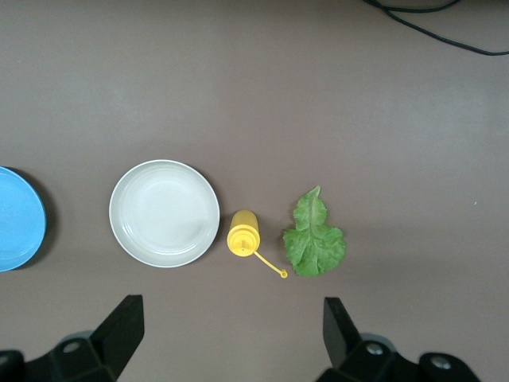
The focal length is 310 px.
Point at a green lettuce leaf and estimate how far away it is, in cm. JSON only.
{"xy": [315, 247], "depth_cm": 58.1}
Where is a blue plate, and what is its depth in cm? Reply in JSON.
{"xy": [21, 208], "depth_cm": 55.5}
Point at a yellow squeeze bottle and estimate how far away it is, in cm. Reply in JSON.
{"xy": [242, 240], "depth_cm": 43.6}
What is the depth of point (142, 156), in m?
0.564
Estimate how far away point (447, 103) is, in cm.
56.7
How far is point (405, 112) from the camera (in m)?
0.567
